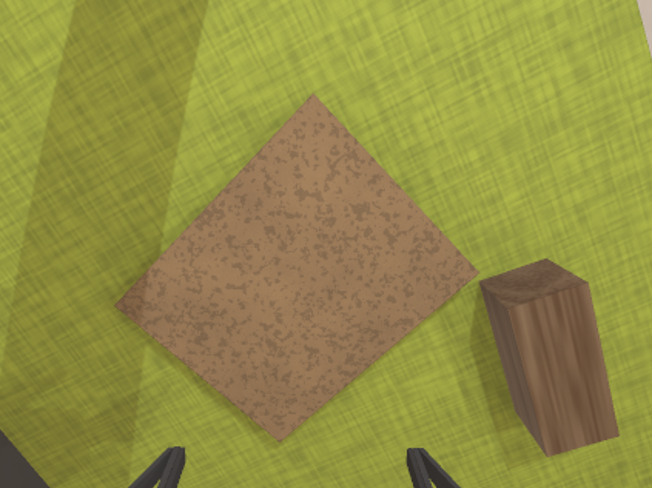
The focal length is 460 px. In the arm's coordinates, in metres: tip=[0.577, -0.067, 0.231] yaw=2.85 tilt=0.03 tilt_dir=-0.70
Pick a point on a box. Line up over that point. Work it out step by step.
Box: at (298, 274)
Where the gripper would land: (307, 276)
Offset right in the picture ≈ -0.005 m
Offset up in the picture ≈ 0.000 m
Picture right, in the arm's axes = (cos(yaw), sin(yaw)) = (cos(2.85), sin(2.85)) = (-0.958, 0.287)
Picture up, in the arm's axes = (-sin(yaw), cos(yaw)) = (-0.287, -0.958)
Move = offset right × picture right + offset up × picture up = -0.005 × (-0.958, 0.287) + 0.000 × (-0.287, -0.958) = (0.005, -0.001) m
Target = tip + move = (0.577, -0.067) + (0.005, -0.001) = (0.582, -0.068) m
Length of the move = √(0.005² + (-0.001)²) = 0.005 m
Lined up before moving (within 0.02 m)? 0.005 < 0.02, so yes
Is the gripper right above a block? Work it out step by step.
Block: at (551, 354)
Where the gripper would land: (307, 276)
Offset right in the picture ≈ 0.149 m
Offset up in the picture ≈ -0.041 m
Picture right, in the arm's axes = (cos(yaw), sin(yaw)) = (cos(2.85), sin(2.85)) = (-0.958, 0.287)
Picture up, in the arm's axes = (-sin(yaw), cos(yaw)) = (-0.287, -0.958)
Move = offset right × picture right + offset up × picture up = 0.149 × (-0.958, 0.287) + (-0.041) × (-0.287, -0.958) = (-0.131, 0.082) m
Target = tip + move = (0.577, -0.067) + (-0.131, 0.082) = (0.446, 0.015) m
Length of the move = √((-0.131)² + 0.082²) = 0.155 m
Lined up (within 0.02 m)? 0.155 ≥ 0.02, so no
